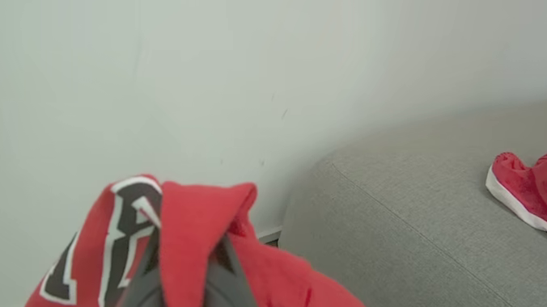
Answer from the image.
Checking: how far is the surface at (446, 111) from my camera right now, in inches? The z-distance from the camera to the surface at (446, 111) is 42.3 in.
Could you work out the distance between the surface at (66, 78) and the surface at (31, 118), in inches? In the real scene, the surface at (66, 78) and the surface at (31, 118) are separated by 2.7 in, point to point.
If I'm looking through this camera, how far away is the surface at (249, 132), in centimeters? The surface at (249, 132) has a depth from the camera of 70.2 cm.
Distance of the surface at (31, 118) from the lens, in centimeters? The camera sees the surface at (31, 118) at a depth of 45.2 cm.
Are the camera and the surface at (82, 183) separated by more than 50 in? no
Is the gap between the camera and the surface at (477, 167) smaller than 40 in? yes
